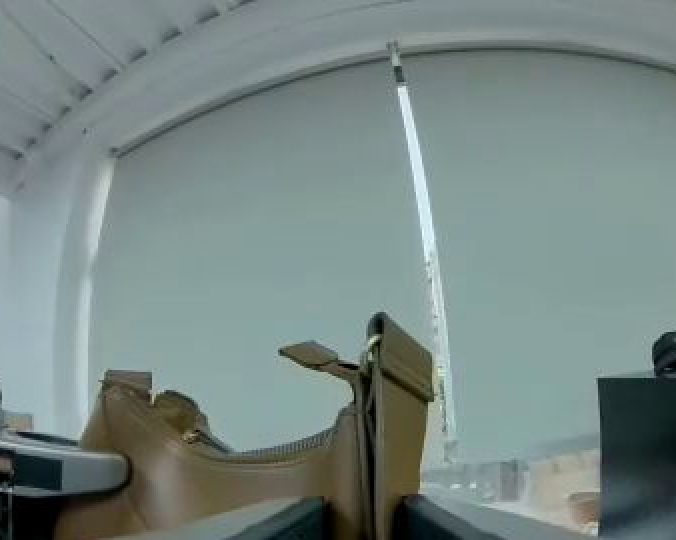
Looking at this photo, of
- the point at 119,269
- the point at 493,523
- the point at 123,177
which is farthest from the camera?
the point at 123,177

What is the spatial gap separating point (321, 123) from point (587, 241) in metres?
1.200

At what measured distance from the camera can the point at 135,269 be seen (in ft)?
4.644

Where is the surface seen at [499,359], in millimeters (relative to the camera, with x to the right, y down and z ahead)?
(526, 274, 864)

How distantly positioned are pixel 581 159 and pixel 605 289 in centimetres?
55.7

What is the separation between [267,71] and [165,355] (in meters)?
1.470

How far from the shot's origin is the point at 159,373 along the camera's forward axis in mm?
1196

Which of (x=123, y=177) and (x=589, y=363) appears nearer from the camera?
(x=589, y=363)

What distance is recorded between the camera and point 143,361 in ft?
4.065

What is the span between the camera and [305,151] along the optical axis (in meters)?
1.338

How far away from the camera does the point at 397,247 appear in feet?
3.587

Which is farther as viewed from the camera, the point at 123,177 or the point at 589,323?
the point at 123,177

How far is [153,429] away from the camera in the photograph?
0.150 meters

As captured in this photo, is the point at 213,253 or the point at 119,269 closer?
the point at 213,253

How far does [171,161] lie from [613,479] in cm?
222.7

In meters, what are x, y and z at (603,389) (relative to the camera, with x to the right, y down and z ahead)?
(0.656, 0.261, 0.538)

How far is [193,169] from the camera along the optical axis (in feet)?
4.925

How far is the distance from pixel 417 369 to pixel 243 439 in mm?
1153

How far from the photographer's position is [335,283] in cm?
110.9

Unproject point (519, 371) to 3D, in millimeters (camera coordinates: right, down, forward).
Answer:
(591, 308, 834)

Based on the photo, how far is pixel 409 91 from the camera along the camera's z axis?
1.320 meters

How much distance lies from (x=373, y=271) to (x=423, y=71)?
3.393 feet

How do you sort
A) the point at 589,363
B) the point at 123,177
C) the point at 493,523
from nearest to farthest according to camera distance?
the point at 493,523
the point at 589,363
the point at 123,177
